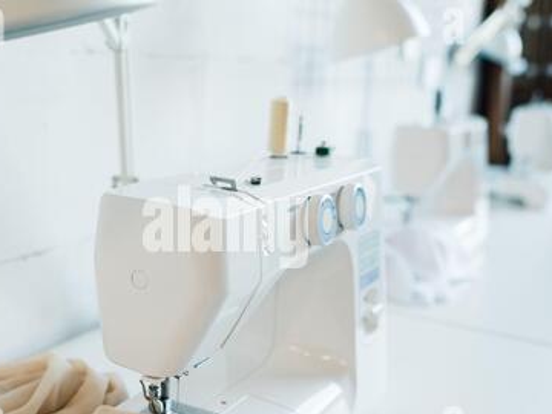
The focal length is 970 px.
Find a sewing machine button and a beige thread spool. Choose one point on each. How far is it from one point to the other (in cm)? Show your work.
Sewing machine button: pixel (353, 206), depth ≈ 95.5 cm
Beige thread spool: pixel (279, 128), depth ≈ 104.1 cm
Offset in the image plane ≈ 11.1 cm
Depth offset = 104.1 − 95.5 = 8.6 cm
Distance = √(offset in the image plane² + depth offset²) = √(11.1² + 8.6²) = 14.0 cm
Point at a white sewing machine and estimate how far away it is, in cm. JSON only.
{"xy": [250, 304], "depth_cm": 88.0}
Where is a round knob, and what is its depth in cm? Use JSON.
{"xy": [321, 220], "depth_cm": 91.1}
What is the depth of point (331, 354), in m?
1.03
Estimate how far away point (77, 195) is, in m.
1.24
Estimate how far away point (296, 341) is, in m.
1.04
